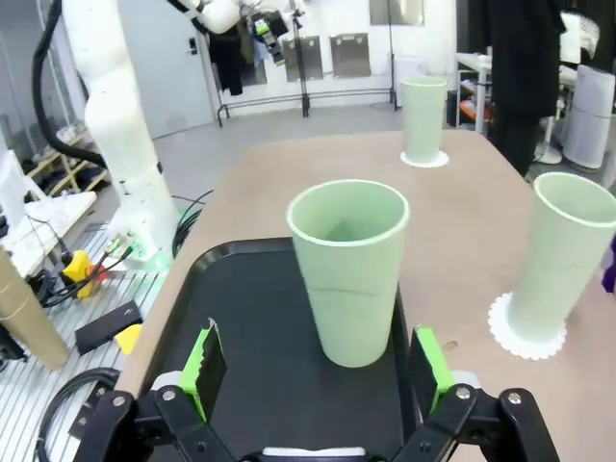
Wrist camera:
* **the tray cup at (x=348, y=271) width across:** 7.5 centimetres
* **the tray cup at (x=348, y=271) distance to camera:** 22.8 centimetres
